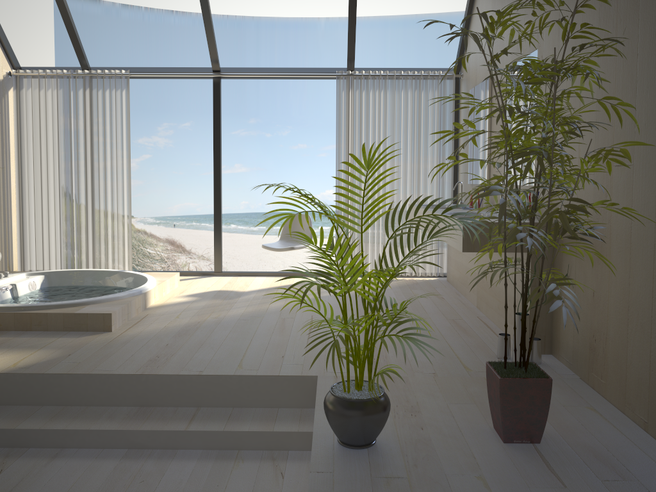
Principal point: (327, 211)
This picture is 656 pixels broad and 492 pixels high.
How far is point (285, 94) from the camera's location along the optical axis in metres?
16.0

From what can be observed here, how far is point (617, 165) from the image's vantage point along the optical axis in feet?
8.37

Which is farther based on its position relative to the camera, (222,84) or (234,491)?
(222,84)

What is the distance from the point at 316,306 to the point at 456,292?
1386 millimetres

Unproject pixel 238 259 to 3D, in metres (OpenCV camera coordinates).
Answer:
(-2.54, 1.36, 16.12)

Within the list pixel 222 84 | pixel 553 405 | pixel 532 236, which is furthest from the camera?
pixel 222 84

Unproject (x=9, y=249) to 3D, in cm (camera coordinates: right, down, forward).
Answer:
(-323, 38, 575)

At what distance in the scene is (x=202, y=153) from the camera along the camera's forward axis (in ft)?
51.6

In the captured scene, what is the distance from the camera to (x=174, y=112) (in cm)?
1544

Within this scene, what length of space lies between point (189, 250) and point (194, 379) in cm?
1323

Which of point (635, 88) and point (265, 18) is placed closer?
point (635, 88)

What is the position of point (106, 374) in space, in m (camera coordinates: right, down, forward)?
(-1.15, 0.84, 2.94)

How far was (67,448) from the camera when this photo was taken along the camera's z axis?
2.69 m

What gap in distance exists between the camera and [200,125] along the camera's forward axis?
15.7m

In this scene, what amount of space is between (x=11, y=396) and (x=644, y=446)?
297 centimetres

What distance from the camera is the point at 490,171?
4.63 m

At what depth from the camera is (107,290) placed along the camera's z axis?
5.04m

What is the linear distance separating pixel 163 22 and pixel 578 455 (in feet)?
50.4

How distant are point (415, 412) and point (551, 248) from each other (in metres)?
1.37

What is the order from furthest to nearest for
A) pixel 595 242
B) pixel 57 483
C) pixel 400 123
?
pixel 400 123, pixel 595 242, pixel 57 483

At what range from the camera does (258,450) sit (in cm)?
268

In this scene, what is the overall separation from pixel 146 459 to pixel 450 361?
1653 millimetres

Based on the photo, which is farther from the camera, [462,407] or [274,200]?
[274,200]
